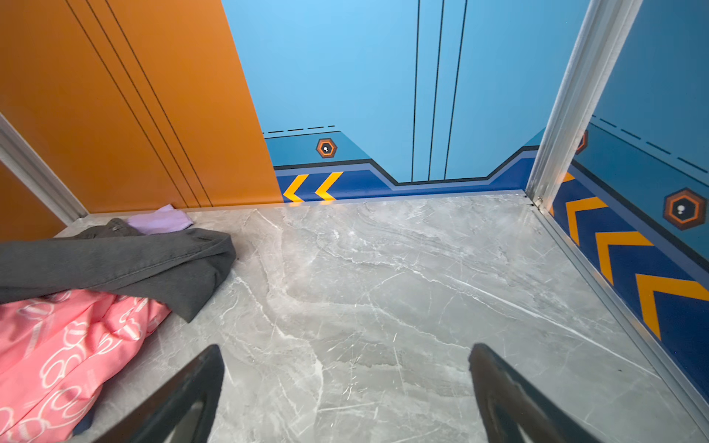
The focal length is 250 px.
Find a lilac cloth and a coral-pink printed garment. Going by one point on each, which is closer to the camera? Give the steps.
Lilac cloth: pixel (168, 219), depth ≈ 61.8 cm
Coral-pink printed garment: pixel (72, 336), depth ≈ 30.5 cm
Compare the depths: 30.5 < 61.8
Closer to the camera: coral-pink printed garment
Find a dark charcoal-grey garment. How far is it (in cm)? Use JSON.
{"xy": [171, 268], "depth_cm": 37.9}
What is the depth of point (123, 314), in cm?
34.5
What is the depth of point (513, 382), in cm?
7.1
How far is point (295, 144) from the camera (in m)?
0.548
